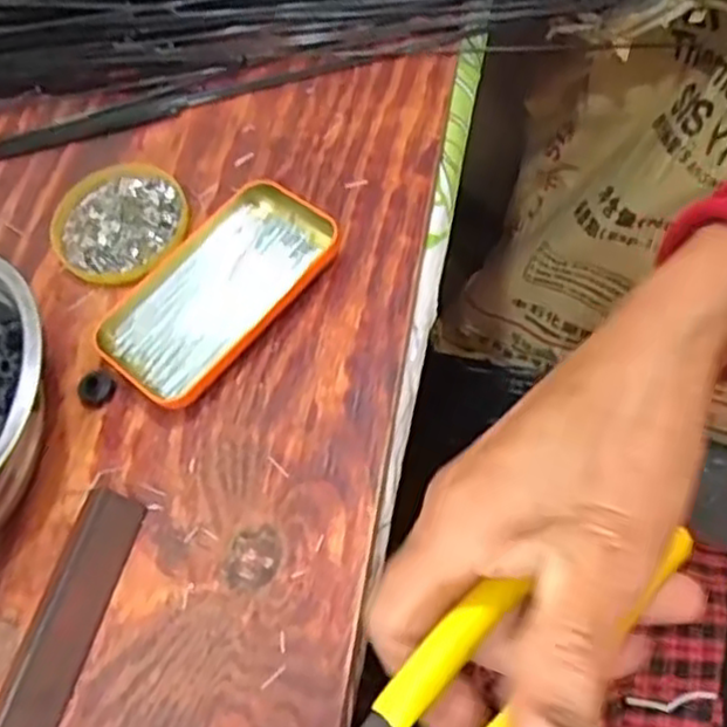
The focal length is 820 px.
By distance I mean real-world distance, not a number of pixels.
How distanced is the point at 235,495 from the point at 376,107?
0.909ft

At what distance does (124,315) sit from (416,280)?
0.569 feet

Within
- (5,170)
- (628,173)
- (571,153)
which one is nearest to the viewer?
(5,170)

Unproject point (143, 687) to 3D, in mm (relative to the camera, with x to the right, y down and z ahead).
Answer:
(-105, 154, 395)

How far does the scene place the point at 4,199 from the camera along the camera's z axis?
0.557 meters

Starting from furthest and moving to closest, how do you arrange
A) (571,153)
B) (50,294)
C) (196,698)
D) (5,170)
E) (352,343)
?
(571,153), (5,170), (50,294), (352,343), (196,698)

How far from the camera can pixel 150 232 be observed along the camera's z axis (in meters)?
0.516

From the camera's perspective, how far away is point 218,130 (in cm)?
55.6

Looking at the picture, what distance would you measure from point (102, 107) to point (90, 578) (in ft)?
1.120

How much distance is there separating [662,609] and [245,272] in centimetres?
32.1

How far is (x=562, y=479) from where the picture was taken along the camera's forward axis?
0.226 m

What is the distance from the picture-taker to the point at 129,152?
22.02 inches

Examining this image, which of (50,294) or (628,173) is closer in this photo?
(50,294)

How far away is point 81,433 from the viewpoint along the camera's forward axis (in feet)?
1.523

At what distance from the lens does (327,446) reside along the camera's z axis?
43.5cm

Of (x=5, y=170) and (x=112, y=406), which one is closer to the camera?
(x=112, y=406)

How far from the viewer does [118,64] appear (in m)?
0.589

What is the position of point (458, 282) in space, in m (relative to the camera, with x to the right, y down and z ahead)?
(0.135, -0.115, 1.165)

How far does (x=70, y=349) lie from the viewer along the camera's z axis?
1.606 ft

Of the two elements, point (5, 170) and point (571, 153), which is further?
point (571, 153)

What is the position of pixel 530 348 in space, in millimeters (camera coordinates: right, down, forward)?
(242, -22, 1183)

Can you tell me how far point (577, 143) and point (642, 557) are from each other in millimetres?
919

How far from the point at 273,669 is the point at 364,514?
0.279 feet
